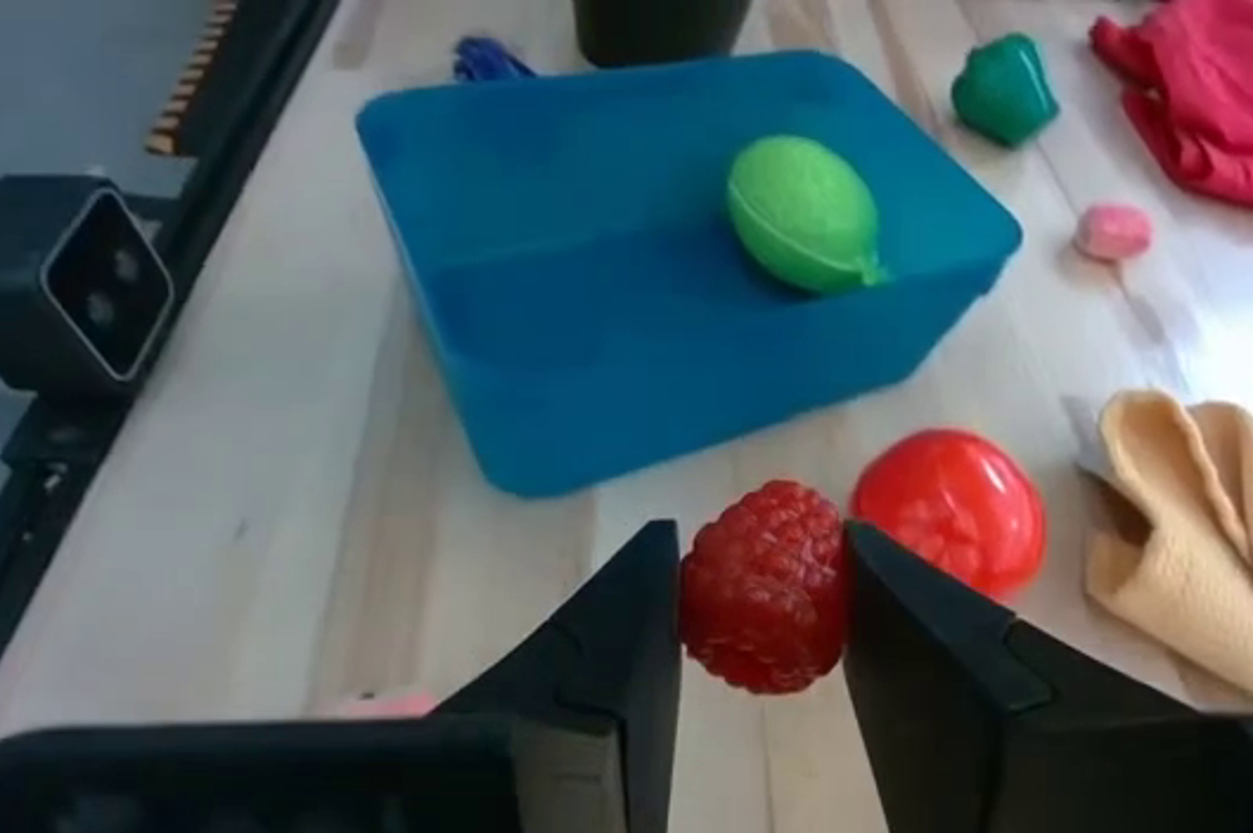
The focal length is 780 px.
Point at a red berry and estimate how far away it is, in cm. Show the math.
Location: (761, 576)
Edges: (763, 486), (763, 692)
Size in the image = 692 − 486 = 206 px
Physical size ≈ 2.7 cm
Depth = focal length × physical size / size in the image = 780 × 2.7 / 206 = 10.2 cm
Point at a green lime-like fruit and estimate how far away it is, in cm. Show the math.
Location: (804, 211)
Edges: (799, 137), (806, 286)
Size in the image = √((806 − 799)² + (286 − 137)²) = 149 px
Physical size ≈ 5.5 cm
Depth = focal length × physical size / size in the image = 780 × 5.5 / 149 = 28.8 cm
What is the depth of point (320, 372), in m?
0.25
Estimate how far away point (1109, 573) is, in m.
0.24
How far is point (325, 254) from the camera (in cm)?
28.2
